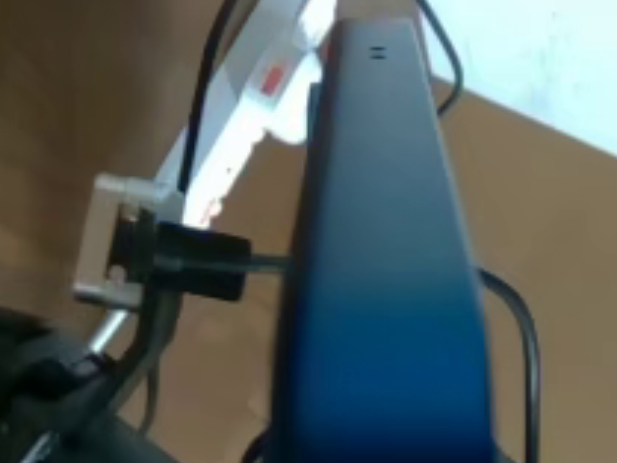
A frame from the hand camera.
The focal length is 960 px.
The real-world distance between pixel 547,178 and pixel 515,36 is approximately 8.0 inches.
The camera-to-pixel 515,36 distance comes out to 32.5 inches.
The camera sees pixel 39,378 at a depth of 11.5 inches.
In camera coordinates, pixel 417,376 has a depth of 2.3 inches.
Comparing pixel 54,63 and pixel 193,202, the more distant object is pixel 193,202.
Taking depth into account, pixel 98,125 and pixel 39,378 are 8.8 inches apart.
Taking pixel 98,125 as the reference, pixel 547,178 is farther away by 19.2 inches.
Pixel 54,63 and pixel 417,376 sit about 15.9 inches from each other.
